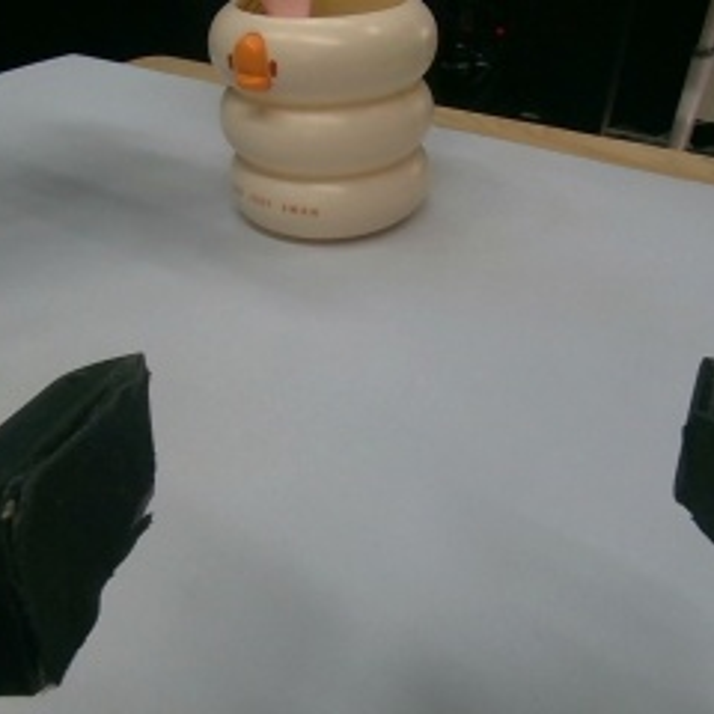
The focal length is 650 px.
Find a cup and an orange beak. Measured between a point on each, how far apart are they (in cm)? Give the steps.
Cup: at (325, 105), depth: about 27.2 cm
Orange beak: at (251, 66), depth: about 26.2 cm
Difference in the image plane: about 3.2 cm
Depth difference = 27.2 - 26.2 = 1.0 cm
Straight-line distance = sqrt(difference in the image plane^2 + depth difference^2) = sqrt(3.2^2 + 1.0^2) = 3.4 cm
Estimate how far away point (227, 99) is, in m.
0.296
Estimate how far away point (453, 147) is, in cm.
41.0
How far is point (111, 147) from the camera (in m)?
0.424
